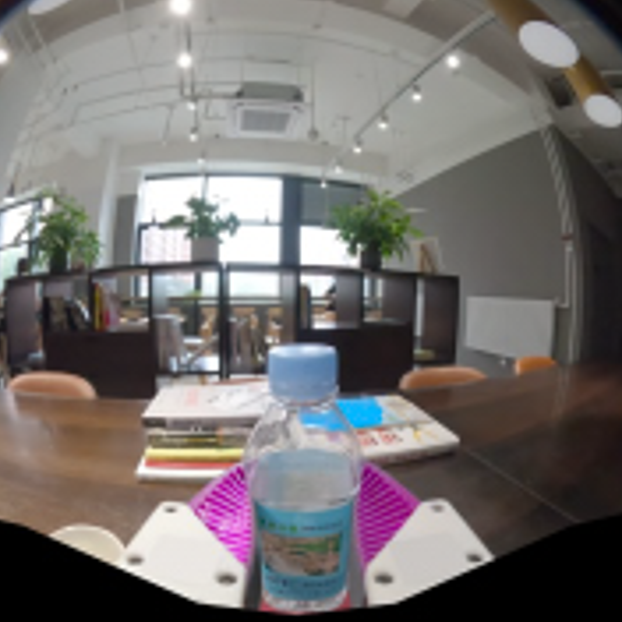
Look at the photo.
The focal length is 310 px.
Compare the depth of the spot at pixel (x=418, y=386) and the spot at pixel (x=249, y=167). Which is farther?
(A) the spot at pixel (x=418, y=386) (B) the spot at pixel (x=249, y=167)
(B) the spot at pixel (x=249, y=167)
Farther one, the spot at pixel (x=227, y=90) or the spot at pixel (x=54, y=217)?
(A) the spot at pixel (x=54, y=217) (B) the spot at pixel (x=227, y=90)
(B) the spot at pixel (x=227, y=90)
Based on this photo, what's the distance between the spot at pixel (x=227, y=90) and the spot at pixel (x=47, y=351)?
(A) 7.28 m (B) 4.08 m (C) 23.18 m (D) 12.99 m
(B) 4.08 m
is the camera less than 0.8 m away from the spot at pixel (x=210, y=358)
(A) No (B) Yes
(A) No
